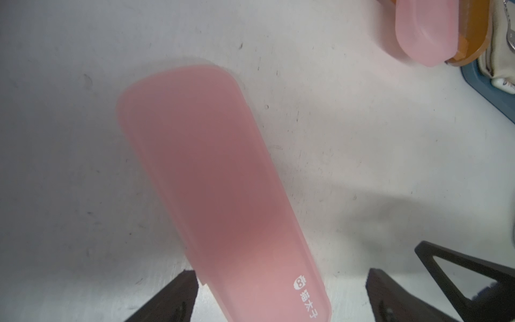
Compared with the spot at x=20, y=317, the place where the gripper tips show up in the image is higher.
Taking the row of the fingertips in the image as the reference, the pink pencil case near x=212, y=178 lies above it.
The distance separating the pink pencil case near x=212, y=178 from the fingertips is 7.5 cm.
